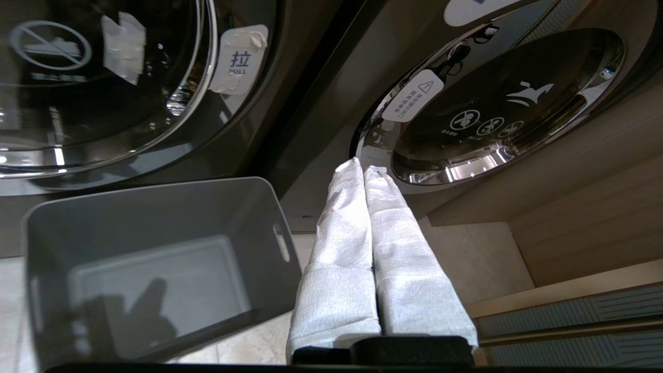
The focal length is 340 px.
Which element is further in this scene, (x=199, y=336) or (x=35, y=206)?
(x=199, y=336)

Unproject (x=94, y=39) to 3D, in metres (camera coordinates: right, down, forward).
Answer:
(-0.215, -0.136, 0.304)

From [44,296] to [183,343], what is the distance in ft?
1.009

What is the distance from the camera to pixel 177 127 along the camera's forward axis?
0.427 meters

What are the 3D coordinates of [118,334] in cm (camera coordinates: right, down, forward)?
(-42.6, 28.7, 67.0)

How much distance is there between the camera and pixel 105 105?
37.5 cm

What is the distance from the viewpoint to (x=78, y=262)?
64.5cm

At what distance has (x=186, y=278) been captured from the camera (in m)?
0.777

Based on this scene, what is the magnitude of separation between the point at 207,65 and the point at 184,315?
0.596 metres

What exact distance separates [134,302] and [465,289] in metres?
1.039

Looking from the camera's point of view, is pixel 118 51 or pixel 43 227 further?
pixel 43 227

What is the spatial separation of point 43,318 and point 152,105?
0.336 metres

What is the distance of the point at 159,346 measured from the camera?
27.39 inches

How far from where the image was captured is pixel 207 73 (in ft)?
1.194

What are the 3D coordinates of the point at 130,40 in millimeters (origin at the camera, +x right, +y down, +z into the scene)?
(-188, -140, 314)

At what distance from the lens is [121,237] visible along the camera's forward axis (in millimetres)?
640

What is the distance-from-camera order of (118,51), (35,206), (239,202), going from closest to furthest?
(118,51)
(35,206)
(239,202)

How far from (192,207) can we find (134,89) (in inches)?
12.32

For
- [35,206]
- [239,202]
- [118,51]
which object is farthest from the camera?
[239,202]

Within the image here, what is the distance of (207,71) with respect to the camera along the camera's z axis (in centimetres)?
36.3

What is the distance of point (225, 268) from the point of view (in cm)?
82.6

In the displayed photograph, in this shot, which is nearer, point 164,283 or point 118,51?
point 118,51

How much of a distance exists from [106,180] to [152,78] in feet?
0.670
